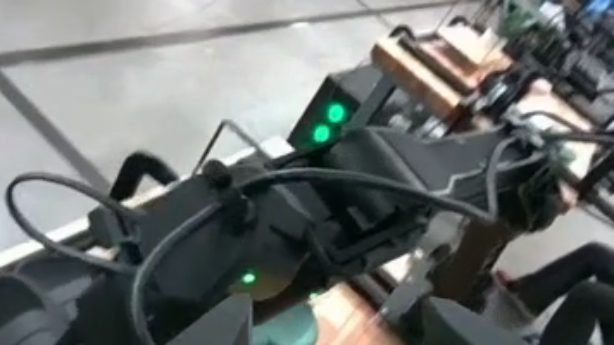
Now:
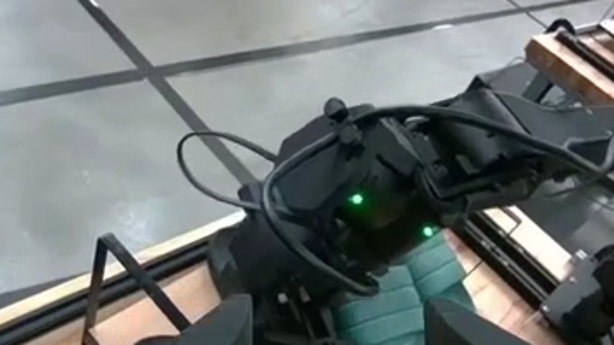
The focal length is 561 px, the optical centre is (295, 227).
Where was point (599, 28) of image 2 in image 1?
[436, 35]
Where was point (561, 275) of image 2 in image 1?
[399, 275]
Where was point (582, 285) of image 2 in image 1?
[418, 285]
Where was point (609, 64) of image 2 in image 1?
[445, 70]
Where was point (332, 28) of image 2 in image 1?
[187, 21]
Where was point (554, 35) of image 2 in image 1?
[396, 40]
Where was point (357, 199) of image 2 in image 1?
moved
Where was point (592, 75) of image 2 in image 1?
[430, 79]
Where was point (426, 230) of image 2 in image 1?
moved
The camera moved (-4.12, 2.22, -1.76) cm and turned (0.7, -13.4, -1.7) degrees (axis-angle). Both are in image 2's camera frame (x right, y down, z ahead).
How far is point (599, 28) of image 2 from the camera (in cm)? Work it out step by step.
Match in image 1: (436, 35)
Lens distortion: small
With the camera's turn undone = (436, 35) rotated by (-0.7, 13.4, 1.7) degrees = (592, 32)
Disparity in x = 592 − 599 = -7 px, too small to triangulate
Depth by eye ≈ 197.5 cm
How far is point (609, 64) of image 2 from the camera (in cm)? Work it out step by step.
Match in image 1: (445, 70)
Lens distortion: small
With the camera's turn undone = (445, 70) rotated by (-0.7, 13.4, 1.7) degrees = (602, 69)
Disparity in x = 602 − 609 = -7 px, too small to triangulate
Depth by eye ≈ 177.6 cm
